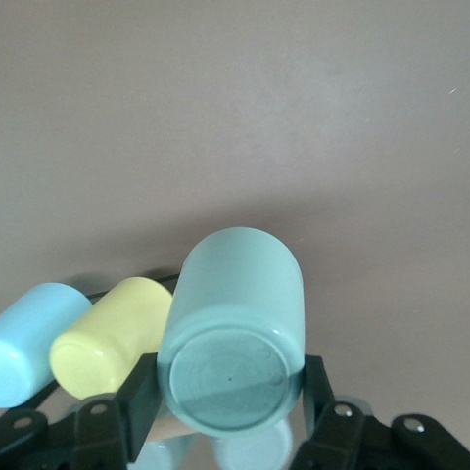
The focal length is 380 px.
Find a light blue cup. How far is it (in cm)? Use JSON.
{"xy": [3, 366], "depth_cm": 24.7}
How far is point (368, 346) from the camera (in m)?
0.424
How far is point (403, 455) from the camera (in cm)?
9.9
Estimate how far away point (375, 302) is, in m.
0.413
